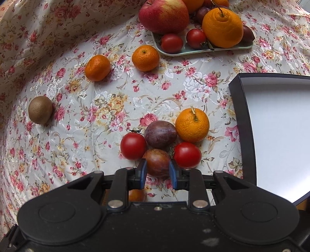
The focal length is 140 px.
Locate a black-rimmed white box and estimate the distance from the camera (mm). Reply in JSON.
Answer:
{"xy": [242, 124], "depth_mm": 169}

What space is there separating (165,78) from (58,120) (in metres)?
0.199

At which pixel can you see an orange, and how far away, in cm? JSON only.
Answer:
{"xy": [192, 125], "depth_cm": 16.3}

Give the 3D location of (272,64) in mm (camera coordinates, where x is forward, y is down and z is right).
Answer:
(191, -119, 217)

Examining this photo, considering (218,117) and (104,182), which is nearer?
(104,182)

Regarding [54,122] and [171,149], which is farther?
[54,122]

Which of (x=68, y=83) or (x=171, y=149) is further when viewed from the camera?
(x=68, y=83)

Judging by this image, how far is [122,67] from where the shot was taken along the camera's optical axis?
0.215 m

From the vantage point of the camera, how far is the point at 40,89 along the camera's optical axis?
22.8 cm

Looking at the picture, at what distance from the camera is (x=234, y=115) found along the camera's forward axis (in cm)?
19.0

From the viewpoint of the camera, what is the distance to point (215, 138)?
0.189 metres

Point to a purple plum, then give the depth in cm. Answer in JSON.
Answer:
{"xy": [160, 134], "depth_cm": 17.0}

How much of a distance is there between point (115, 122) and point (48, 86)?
0.600 ft

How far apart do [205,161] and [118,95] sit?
157mm

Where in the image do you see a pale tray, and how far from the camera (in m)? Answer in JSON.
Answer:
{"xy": [203, 50], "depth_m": 0.195}

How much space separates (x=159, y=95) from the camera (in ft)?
0.663

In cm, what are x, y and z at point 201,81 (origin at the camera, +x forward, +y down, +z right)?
(19.9, -6.8, 6.3)

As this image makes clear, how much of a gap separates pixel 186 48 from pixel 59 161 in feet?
0.936

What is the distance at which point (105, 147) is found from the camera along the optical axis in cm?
20.0

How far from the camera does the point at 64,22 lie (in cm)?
17.9

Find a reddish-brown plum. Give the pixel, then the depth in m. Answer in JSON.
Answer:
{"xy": [157, 162], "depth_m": 0.142}

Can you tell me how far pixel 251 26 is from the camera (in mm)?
206

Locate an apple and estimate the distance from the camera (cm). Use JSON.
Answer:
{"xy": [164, 14], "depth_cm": 15.3}
